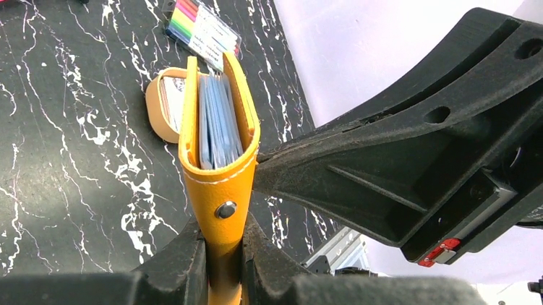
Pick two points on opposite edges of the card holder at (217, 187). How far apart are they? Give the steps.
Real size ≈ 2.0 cm
Opposite edges: (185, 182), (251, 190)
Size in pixels = √((251 - 185)² + (190 - 182)²) = 66 px
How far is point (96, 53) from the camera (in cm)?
40.8
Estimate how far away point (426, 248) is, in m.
0.141
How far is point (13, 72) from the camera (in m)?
0.335
